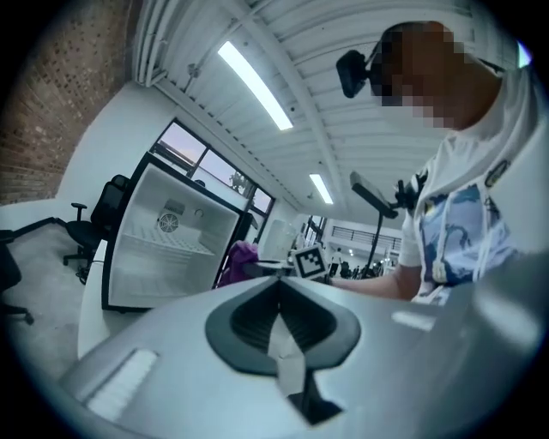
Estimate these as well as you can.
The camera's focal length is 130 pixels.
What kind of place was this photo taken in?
An indoor workshop or office-like space

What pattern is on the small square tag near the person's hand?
A black-and-white blocky marker pattern

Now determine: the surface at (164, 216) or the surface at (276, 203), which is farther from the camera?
The surface at (276, 203)

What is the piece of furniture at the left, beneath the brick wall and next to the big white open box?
A black office chair

